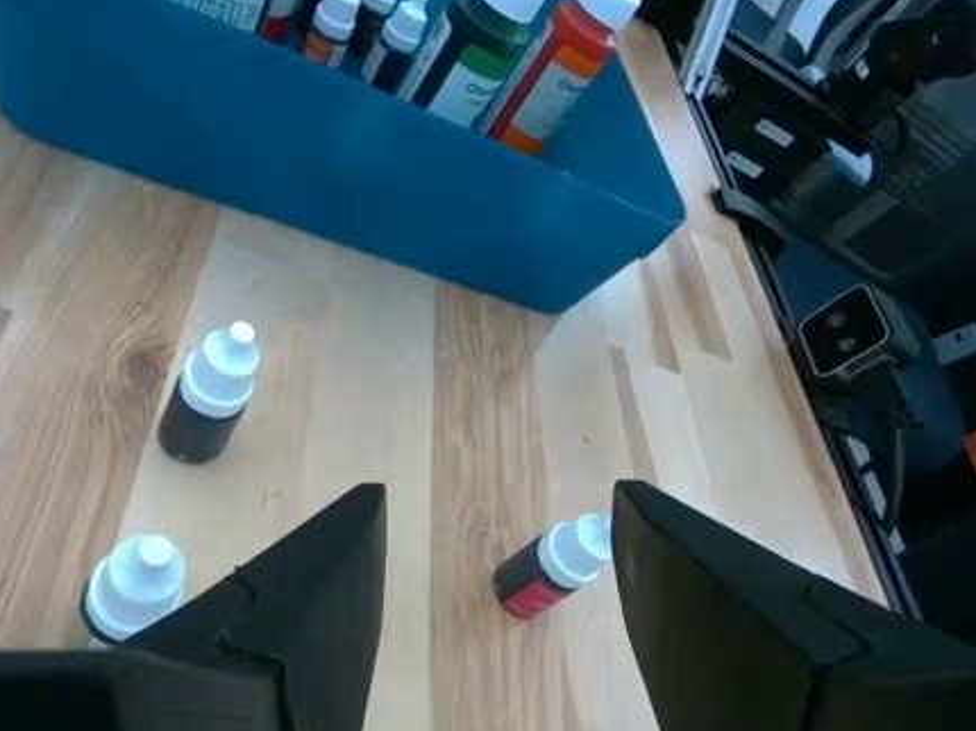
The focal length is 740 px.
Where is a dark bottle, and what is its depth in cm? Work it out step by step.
Pixel: (214, 387)
Opposite edges: (179, 376), (243, 405)
Size in the image = √((243 − 179)² + (405 − 376)²) = 70 px
Physical size ≈ 1.8 cm
Depth = focal length × physical size ÷ size in the image = 740 × 1.8 ÷ 70 = 19.0 cm
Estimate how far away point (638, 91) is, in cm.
58.4
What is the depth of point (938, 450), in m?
1.387
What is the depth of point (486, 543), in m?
0.242
